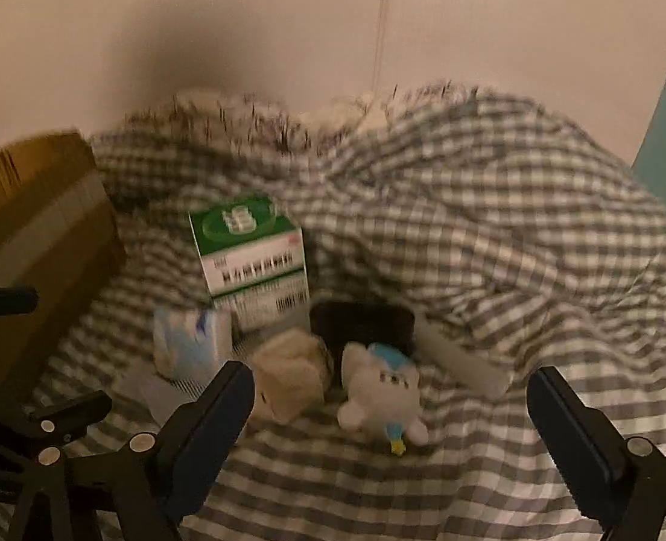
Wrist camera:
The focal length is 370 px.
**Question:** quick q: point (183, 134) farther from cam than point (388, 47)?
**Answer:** Yes.

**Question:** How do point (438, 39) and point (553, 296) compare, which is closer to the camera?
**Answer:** Point (553, 296).

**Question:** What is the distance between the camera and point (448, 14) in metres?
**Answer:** 0.305 meters.

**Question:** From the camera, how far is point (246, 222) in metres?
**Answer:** 0.291 meters.

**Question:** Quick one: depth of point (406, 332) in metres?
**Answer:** 0.252 meters.

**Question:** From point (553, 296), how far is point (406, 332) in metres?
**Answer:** 0.124 meters.

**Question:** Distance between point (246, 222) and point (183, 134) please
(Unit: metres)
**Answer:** 0.201 meters.

